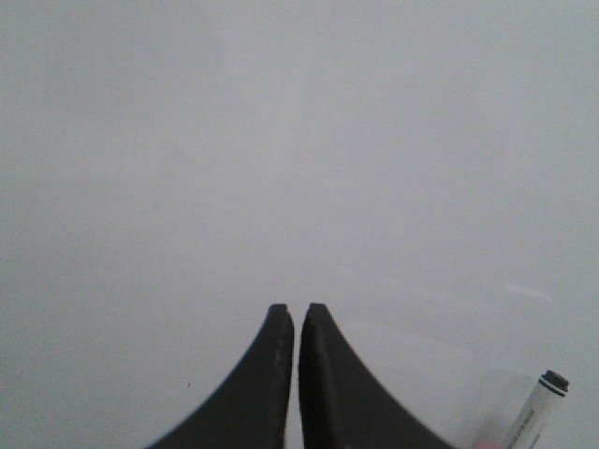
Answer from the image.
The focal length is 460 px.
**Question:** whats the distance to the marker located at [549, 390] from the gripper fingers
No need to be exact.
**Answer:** Approx. 8 inches.

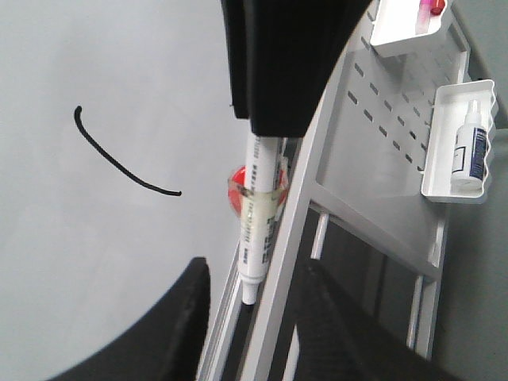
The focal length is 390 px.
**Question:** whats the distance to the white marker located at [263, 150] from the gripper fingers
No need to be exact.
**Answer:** Approx. 2 inches.

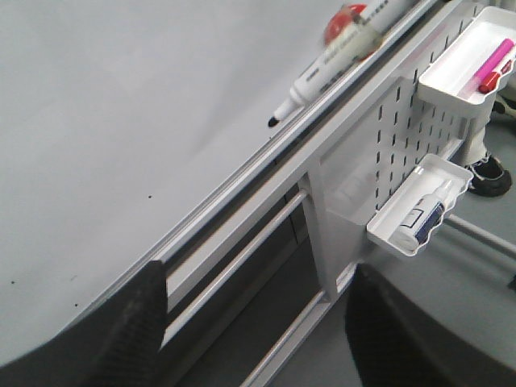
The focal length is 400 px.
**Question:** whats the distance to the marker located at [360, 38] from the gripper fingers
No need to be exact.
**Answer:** Approx. 5 inches.

